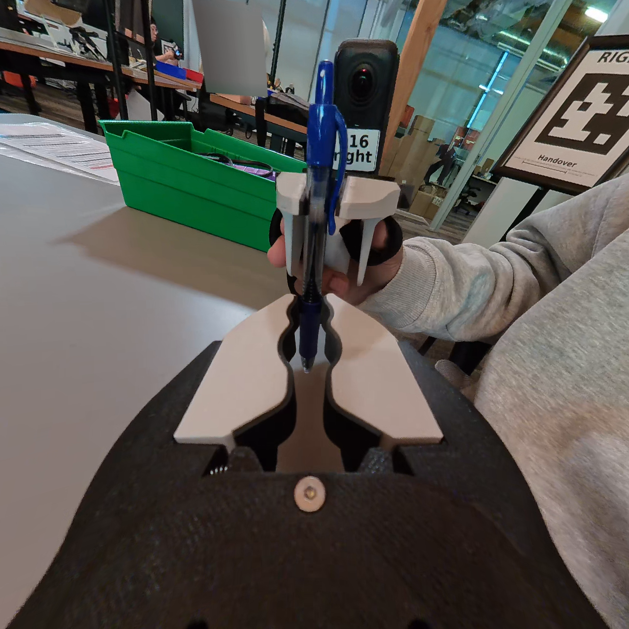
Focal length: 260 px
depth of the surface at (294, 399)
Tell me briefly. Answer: Looks like 81 millimeters.
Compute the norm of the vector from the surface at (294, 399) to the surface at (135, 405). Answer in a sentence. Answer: The distance is about 154 millimeters.
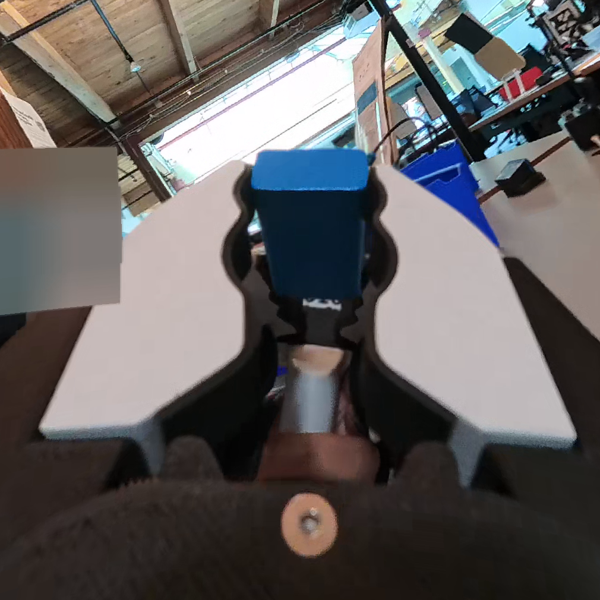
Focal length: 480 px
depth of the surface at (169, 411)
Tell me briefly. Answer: Looks like 71 millimeters.
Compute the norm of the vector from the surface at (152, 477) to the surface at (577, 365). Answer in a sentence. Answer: The distance is about 64 millimeters.
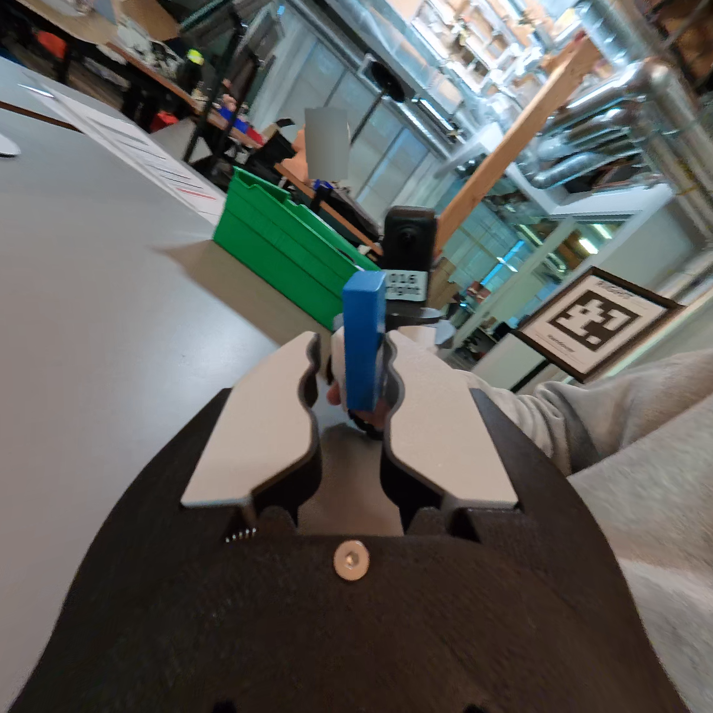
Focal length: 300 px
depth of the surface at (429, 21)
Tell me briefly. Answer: Looks like 3502 millimeters.
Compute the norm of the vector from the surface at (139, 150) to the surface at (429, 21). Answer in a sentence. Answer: The distance is about 4804 millimeters.
